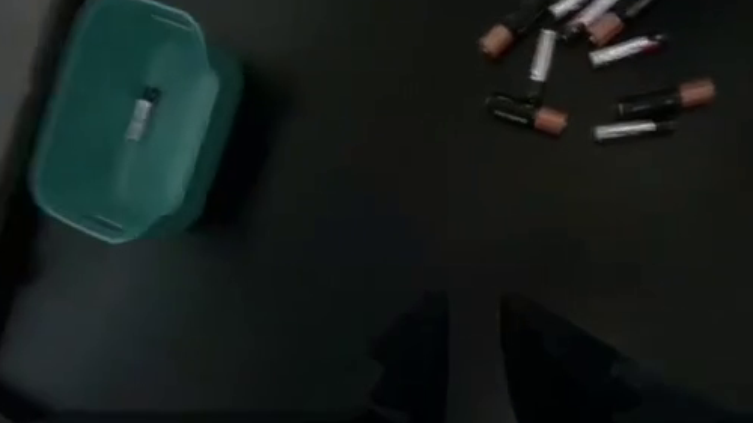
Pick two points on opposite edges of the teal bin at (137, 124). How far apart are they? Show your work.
Real span ≈ 11.8 cm
Edges: (52, 96), (221, 151)
Apparent span = √((221 - 52)² + (151 - 96)²) = 178 px
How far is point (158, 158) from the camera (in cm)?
37.1
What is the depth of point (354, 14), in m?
0.34
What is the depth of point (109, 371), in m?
0.38
